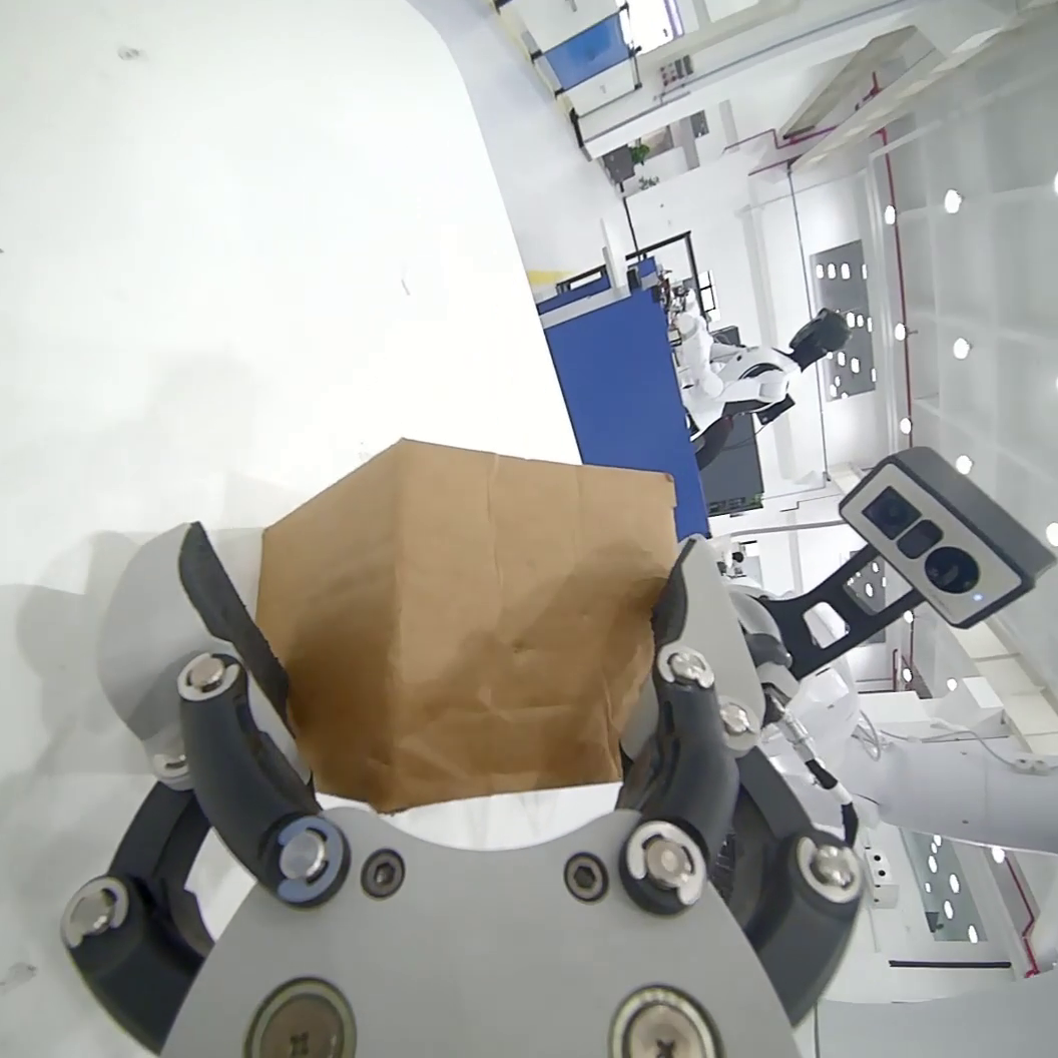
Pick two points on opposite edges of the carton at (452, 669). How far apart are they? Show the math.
Real size ~ 8.1 cm
Endpoints: (435, 803), (481, 452)
Apparent size = sqrt((481 - 435)**2 + (803 - 452)**2) = 354 px
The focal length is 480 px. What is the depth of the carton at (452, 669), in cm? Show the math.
Depth = focal length * real size / apparent size = 480 * 8.1 / 354 = 11.0 cm
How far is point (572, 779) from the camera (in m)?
0.116
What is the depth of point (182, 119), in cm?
16.1
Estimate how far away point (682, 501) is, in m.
1.144
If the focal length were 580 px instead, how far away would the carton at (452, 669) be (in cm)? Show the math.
Depth = focal length * real size / apparent size = 580 * 8.1 / 354 = 13.3 cm
